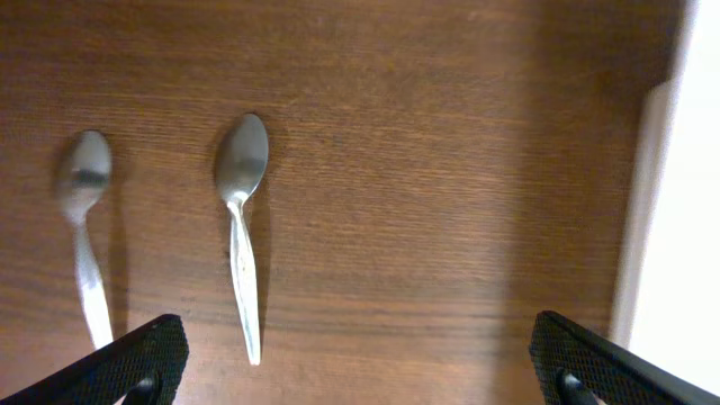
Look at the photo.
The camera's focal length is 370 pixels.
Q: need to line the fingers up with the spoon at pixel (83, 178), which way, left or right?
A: left
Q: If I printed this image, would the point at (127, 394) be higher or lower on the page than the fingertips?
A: lower
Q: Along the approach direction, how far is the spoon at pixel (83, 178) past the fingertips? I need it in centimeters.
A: 10.1 centimeters
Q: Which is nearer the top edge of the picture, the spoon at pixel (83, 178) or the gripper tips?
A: the spoon at pixel (83, 178)
